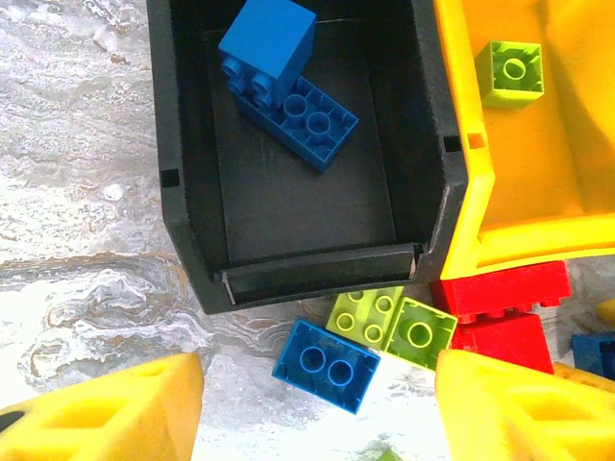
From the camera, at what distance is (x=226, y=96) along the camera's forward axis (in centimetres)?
22.6

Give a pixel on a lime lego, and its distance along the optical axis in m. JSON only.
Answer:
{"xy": [509, 72], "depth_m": 0.224}

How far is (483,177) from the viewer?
15.0 cm

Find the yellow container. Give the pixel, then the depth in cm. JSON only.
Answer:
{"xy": [480, 192], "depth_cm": 15.4}

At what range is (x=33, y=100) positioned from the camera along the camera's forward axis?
8.71 inches

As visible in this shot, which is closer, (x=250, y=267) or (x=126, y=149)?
(x=250, y=267)

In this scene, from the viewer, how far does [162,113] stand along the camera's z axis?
0.146 meters

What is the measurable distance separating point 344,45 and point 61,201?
0.635ft

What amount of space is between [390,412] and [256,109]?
0.609 ft

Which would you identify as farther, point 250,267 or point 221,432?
point 221,432

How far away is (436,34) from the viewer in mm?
158

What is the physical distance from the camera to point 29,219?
213 mm

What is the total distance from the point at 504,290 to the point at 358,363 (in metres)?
0.085

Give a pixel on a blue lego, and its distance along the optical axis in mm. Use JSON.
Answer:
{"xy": [326, 363], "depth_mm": 199}

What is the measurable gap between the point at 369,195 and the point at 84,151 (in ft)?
0.559

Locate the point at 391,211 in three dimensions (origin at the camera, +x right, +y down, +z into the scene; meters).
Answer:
(0.047, -0.011, 0.225)

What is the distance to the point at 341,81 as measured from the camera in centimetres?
23.3

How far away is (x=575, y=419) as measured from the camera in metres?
0.065

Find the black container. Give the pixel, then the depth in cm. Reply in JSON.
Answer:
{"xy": [168, 144], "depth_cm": 14.5}

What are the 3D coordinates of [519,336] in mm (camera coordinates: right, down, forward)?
(107, 55, 193)

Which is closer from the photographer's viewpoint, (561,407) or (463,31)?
(561,407)
